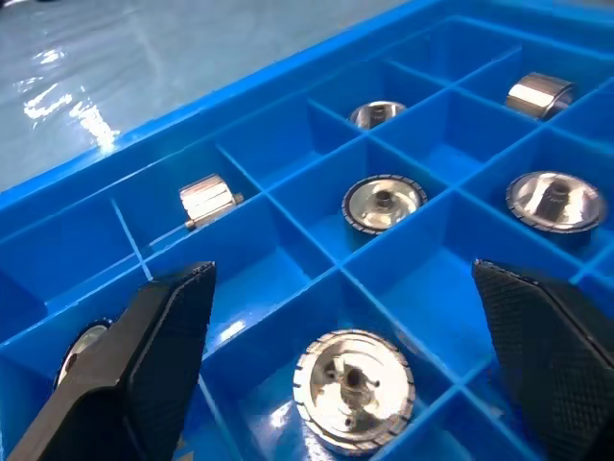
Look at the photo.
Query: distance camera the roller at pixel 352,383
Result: 12.0 centimeters
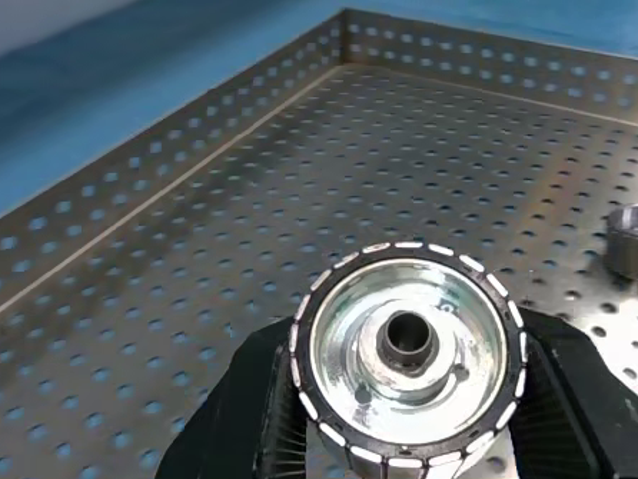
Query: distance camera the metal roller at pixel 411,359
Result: 8.4 centimeters
